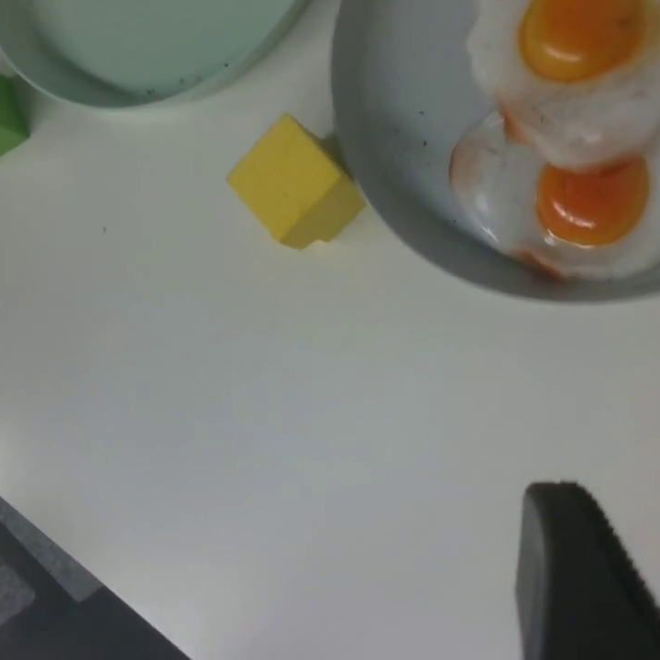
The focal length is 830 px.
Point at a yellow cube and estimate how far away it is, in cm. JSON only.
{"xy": [294, 186], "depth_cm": 31.0}
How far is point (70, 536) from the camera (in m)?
0.382
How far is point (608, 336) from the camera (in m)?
0.297
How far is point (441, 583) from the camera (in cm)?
31.4
